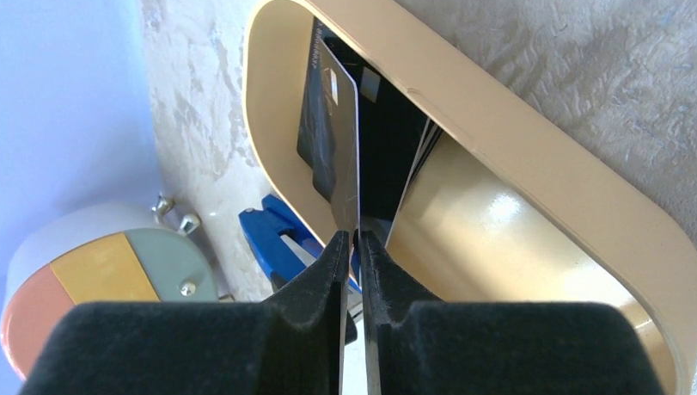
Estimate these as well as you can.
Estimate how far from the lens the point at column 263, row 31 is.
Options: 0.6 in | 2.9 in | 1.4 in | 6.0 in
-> 6.0 in
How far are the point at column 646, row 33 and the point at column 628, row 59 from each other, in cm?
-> 0.7 cm.
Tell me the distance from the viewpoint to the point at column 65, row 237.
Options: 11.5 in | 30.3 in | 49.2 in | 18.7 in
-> 18.7 in
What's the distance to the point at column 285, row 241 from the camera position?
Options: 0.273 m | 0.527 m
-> 0.273 m
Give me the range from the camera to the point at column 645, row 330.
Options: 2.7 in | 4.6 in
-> 4.6 in
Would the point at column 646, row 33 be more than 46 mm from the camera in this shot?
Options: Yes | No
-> Yes
